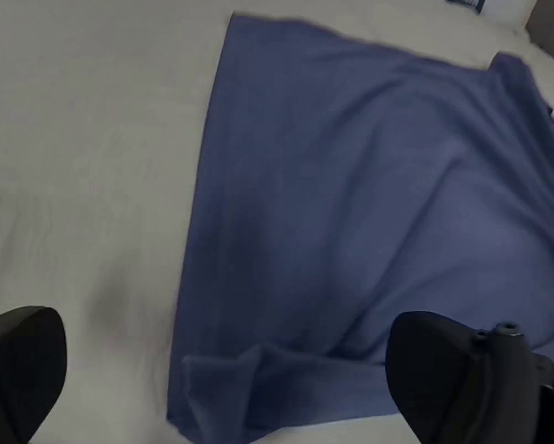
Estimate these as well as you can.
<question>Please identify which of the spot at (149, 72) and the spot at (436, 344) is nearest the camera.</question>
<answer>the spot at (436, 344)</answer>
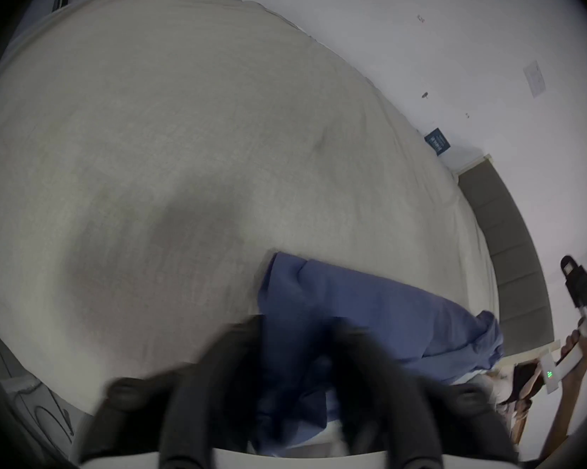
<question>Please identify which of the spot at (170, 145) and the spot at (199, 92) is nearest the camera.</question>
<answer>the spot at (170, 145)</answer>
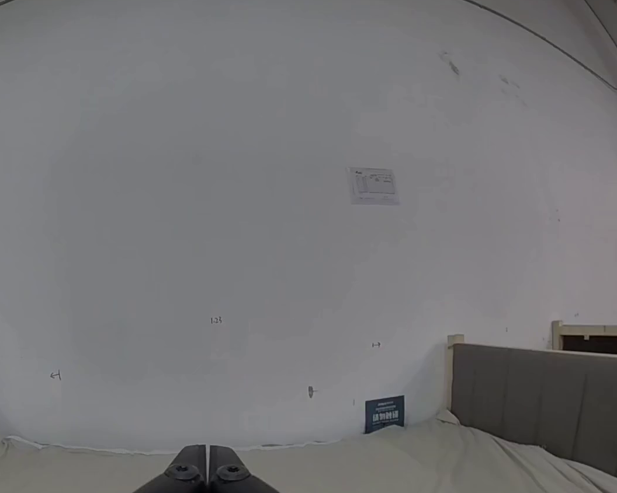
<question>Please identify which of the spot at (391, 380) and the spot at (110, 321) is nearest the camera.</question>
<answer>the spot at (110, 321)</answer>
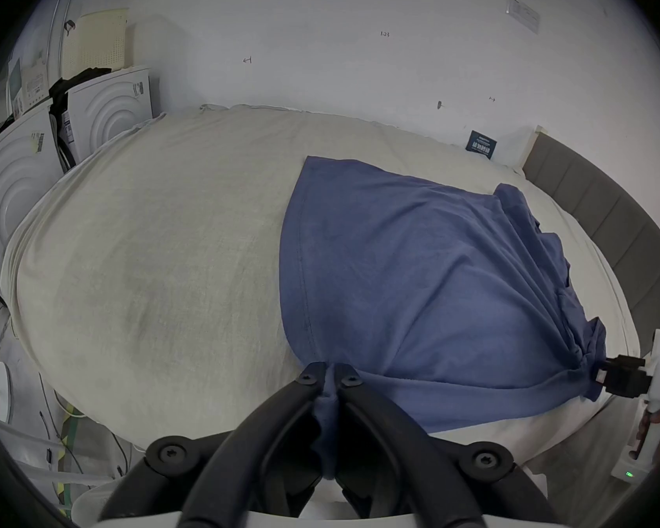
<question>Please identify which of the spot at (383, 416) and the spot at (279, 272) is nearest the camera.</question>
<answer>the spot at (383, 416)</answer>
